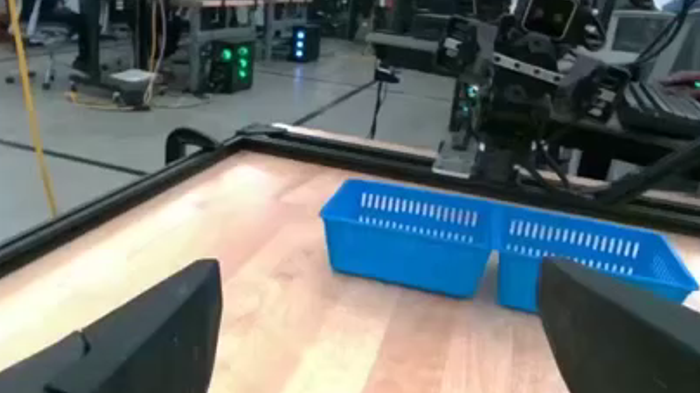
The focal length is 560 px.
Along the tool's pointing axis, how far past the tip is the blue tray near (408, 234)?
About 32.3 cm along the axis.
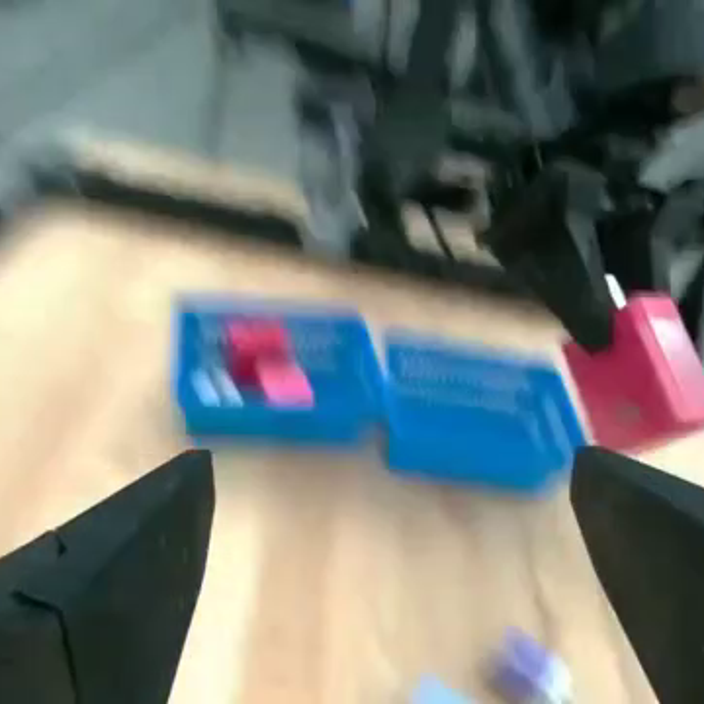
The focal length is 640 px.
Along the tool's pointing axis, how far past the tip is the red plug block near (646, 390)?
About 13.5 cm along the axis.
